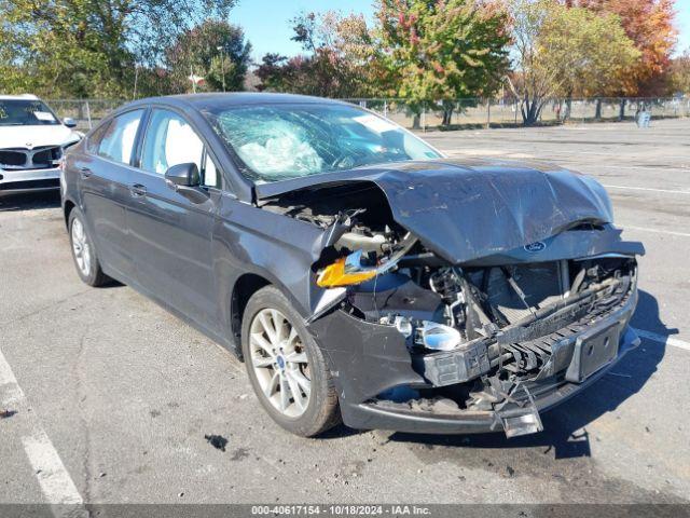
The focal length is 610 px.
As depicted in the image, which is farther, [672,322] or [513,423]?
[672,322]

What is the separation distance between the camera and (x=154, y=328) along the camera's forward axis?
479cm

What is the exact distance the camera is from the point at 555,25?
137 feet

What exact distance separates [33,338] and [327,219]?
116 inches

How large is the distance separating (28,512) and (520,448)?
2.32m

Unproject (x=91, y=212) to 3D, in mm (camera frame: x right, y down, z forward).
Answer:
(-2211, -408, 5281)

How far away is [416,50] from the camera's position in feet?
117

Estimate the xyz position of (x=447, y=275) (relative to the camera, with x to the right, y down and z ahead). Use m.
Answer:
(0.50, 0.08, 2.93)

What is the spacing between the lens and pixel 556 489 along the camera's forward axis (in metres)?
2.75

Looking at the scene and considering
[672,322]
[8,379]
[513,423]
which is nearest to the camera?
[513,423]

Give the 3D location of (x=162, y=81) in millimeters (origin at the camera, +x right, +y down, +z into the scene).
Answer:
(-5698, -5530, 18906)

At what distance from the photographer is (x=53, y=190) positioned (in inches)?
481

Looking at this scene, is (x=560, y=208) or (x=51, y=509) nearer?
(x=51, y=509)

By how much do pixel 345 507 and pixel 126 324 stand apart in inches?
114

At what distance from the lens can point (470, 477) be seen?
2.85 metres

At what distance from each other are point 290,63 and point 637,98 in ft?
101

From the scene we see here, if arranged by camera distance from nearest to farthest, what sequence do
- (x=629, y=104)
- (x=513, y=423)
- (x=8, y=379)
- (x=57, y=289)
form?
(x=513, y=423)
(x=8, y=379)
(x=57, y=289)
(x=629, y=104)

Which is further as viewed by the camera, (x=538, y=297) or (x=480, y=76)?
(x=480, y=76)

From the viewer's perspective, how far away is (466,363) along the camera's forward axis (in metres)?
2.58

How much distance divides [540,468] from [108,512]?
200 centimetres

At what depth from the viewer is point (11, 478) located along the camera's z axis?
115 inches

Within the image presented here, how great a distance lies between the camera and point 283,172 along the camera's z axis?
367cm

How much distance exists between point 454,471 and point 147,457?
1.54m
